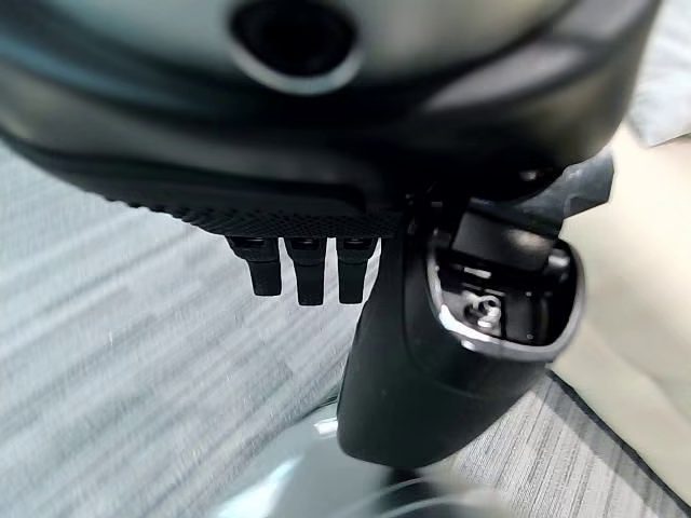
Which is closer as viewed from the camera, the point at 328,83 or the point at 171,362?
the point at 328,83

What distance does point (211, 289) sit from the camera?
63.5 cm

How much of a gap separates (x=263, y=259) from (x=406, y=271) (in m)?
0.093

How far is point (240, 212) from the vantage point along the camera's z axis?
77 mm

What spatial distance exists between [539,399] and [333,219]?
0.881 meters

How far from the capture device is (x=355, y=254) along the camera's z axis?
154 mm

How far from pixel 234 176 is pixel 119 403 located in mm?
623

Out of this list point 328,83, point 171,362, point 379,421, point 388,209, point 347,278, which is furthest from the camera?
point 171,362

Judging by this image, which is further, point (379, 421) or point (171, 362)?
point (171, 362)

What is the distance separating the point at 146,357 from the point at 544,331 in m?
0.648

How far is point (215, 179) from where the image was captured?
0.066 metres

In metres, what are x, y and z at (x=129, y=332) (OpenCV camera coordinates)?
(-0.400, 0.106, 0.564)

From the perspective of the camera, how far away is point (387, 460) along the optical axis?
0.125 m

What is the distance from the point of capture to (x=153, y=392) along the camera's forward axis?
0.538 metres

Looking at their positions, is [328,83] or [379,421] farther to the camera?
[379,421]

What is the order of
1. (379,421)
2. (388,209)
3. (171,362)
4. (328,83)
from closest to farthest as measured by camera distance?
(328,83)
(388,209)
(379,421)
(171,362)

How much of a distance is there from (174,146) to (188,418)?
1.965 ft

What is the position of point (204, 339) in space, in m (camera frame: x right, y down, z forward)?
(-0.284, 0.123, 0.593)

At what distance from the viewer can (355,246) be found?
0.148 m

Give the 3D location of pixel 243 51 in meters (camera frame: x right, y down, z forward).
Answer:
(-0.018, -0.035, 0.051)

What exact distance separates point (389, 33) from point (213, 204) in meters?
0.049

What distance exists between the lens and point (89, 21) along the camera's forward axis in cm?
4.8

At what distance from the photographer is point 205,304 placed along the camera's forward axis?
0.620m
